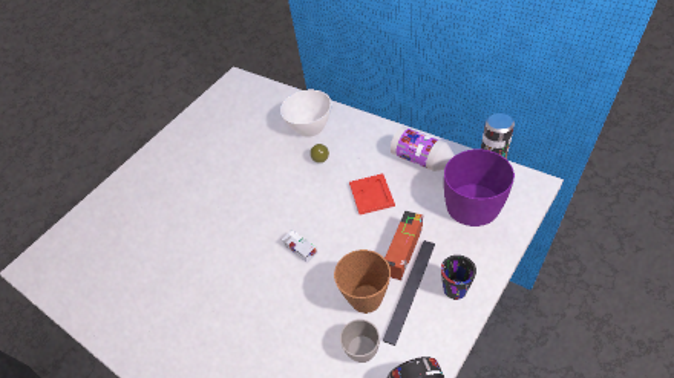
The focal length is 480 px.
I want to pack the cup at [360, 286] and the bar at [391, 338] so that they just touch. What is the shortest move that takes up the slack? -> 27mm
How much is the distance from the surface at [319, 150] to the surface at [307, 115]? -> 169mm
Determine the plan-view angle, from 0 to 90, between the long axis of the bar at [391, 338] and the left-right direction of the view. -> 66 deg
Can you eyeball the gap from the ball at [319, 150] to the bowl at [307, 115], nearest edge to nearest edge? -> 45mm
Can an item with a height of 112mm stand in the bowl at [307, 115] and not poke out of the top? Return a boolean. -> False
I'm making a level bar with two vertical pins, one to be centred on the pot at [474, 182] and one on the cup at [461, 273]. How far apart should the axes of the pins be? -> 198mm
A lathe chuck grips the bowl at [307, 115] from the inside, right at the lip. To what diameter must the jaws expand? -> 117mm
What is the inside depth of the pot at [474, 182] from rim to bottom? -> 91mm
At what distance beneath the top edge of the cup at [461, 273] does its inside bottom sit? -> 64mm
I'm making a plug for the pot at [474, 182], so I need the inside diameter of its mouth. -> 120mm
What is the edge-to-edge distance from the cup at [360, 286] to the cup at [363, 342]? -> 23mm
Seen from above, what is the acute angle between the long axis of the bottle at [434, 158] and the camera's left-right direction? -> 36 deg
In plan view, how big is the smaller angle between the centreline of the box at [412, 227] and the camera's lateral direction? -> 67 deg
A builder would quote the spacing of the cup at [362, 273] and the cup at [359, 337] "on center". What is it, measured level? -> 96mm
